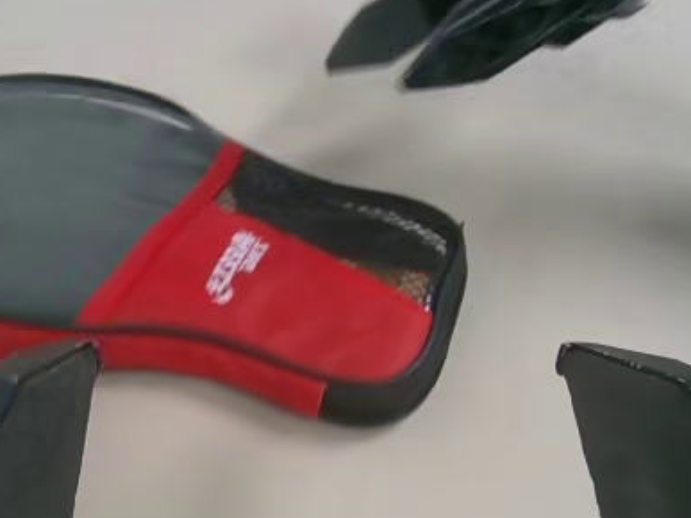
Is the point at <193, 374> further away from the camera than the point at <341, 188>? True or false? false
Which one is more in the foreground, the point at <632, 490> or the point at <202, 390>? The point at <632, 490> is nearer the lens.
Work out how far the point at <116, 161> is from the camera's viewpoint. I'd estimate 31.8cm.
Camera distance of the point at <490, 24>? Depth: 26.0cm.
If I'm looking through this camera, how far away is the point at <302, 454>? Somewhere near 23.4cm.
